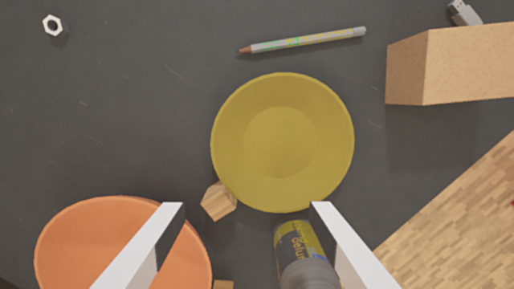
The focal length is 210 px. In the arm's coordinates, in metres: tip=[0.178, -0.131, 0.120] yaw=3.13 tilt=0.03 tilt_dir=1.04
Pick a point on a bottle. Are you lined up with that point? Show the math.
Bottle: pixel (301, 256)
Where the gripper would land: (249, 153)
Offset right in the image ~ 0.050 m
Offset up in the image ~ -0.081 m
Image right, in the arm's axes = (cos(yaw), sin(yaw)) = (cos(3.13), sin(3.13)) = (-1.000, 0.012)
Image up, in the arm's axes = (-sin(yaw), cos(yaw)) = (-0.012, -1.000)
Move = offset right * image right + offset up * image up = 0.050 * (-1.000, 0.012) + (-0.081) * (-0.012, -1.000) = (-0.049, 0.082) m
Goal = tip + move = (0.178, -0.131) + (-0.049, 0.082) = (0.129, -0.049) m
Length of the move = sqrt((-0.049)**2 + 0.082**2) = 0.096 m
Lined up (within 0.02 m)? 0.096 >= 0.02, so no
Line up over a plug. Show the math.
Plug: pixel (463, 14)
Where the gripper would land: (249, 153)
Offset right in the image ~ 0.213 m
Offset up in the image ~ 0.146 m
Image right, in the arm's axes = (cos(yaw), sin(yaw)) = (cos(3.13), sin(3.13)) = (-1.000, 0.012)
Image up, in the arm's axes = (-sin(yaw), cos(yaw)) = (-0.012, -1.000)
Move = offset right * image right + offset up * image up = 0.213 * (-1.000, 0.012) + 0.146 * (-0.012, -1.000) = (-0.215, -0.143) m
Goal = tip + move = (0.178, -0.131) + (-0.215, -0.143) = (-0.037, -0.274) m
Length of the move = sqrt((-0.215)**2 + (-0.143)**2) = 0.258 m
Already lined up (within 0.02 m)? 0.258 >= 0.02, so no
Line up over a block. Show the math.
Block: pixel (218, 201)
Where the gripper would land: (249, 153)
Offset right in the image ~ -0.032 m
Offset up in the image ~ -0.042 m
Image right, in the arm's axes = (cos(yaw), sin(yaw)) = (cos(3.13), sin(3.13)) = (-1.000, 0.012)
Image up, in the arm's axes = (-sin(yaw), cos(yaw)) = (-0.012, -1.000)
Move = offset right * image right + offset up * image up = -0.032 * (-1.000, 0.012) + (-0.042) * (-0.012, -1.000) = (0.033, 0.042) m
Goal = tip + move = (0.178, -0.131) + (0.033, 0.042) = (0.211, -0.089) m
Length of the move = sqrt(0.033**2 + 0.042**2) = 0.053 m
Already lined up (within 0.02 m)? 0.053 >= 0.02, so no
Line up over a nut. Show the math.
Nut: pixel (51, 24)
Where the gripper would land: (249, 153)
Offset right in the image ~ -0.199 m
Offset up in the image ~ 0.131 m
Image right, in the arm's axes = (cos(yaw), sin(yaw)) = (cos(3.13), sin(3.13)) = (-1.000, 0.012)
Image up, in the arm's axes = (-sin(yaw), cos(yaw)) = (-0.012, -1.000)
Move = offset right * image right + offset up * image up = -0.199 * (-1.000, 0.012) + 0.131 * (-0.012, -1.000) = (0.197, -0.133) m
Goal = tip + move = (0.178, -0.131) + (0.197, -0.133) = (0.375, -0.264) m
Length of the move = sqrt(0.197**2 + (-0.133)**2) = 0.238 m
Already lined up (within 0.02 m)? 0.238 >= 0.02, so no
